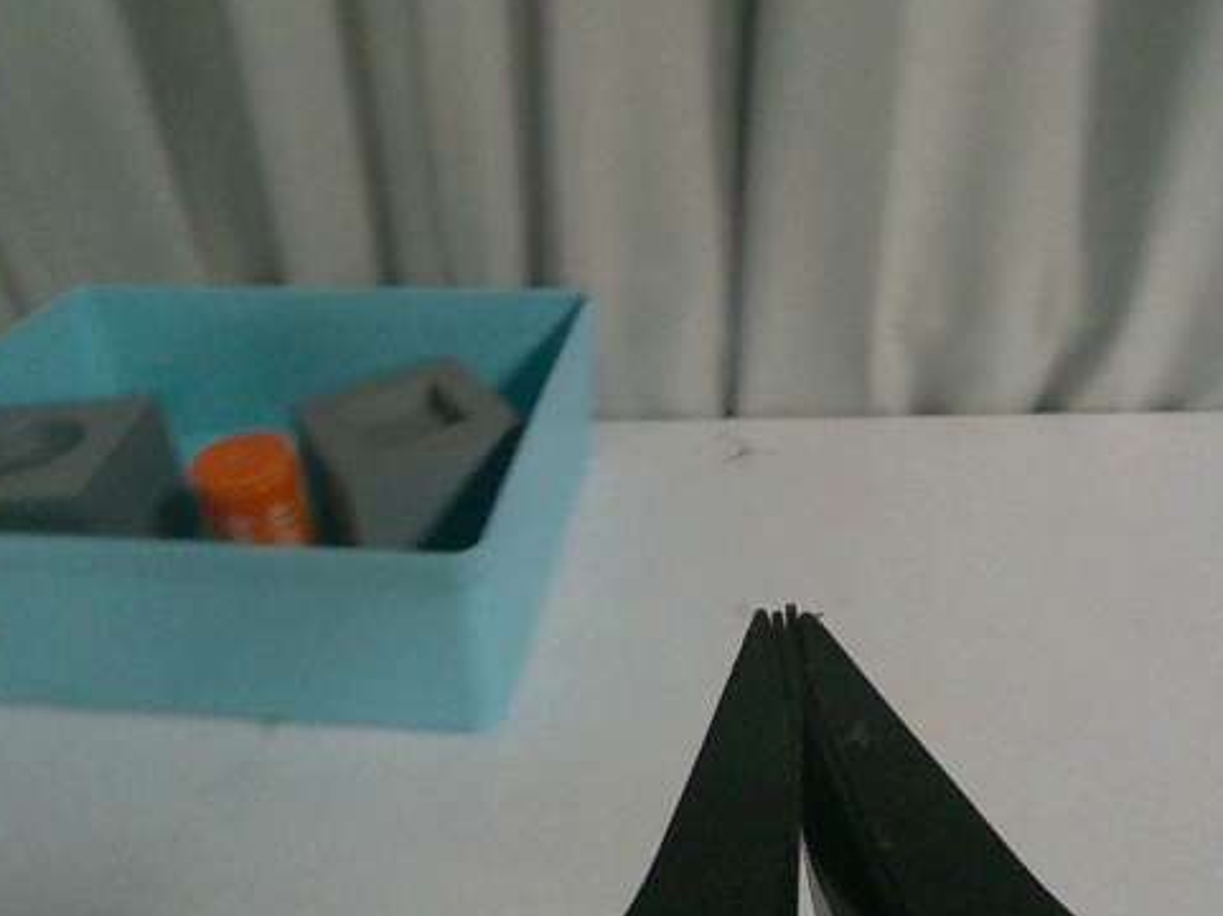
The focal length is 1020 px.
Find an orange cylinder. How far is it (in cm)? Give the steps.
Position in the image: (245, 477)
Endpoints: (202, 503), (301, 482)
Apparent span = sqrt((301 - 202)^2 + (503 - 482)^2) = 101 px
Real span ≈ 4.2 cm
Depth = focal length * real span / apparent span = 1020 * 4.2 / 101 = 42.4 cm
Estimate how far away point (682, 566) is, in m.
0.511
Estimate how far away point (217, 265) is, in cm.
60.0
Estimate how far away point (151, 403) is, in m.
0.502
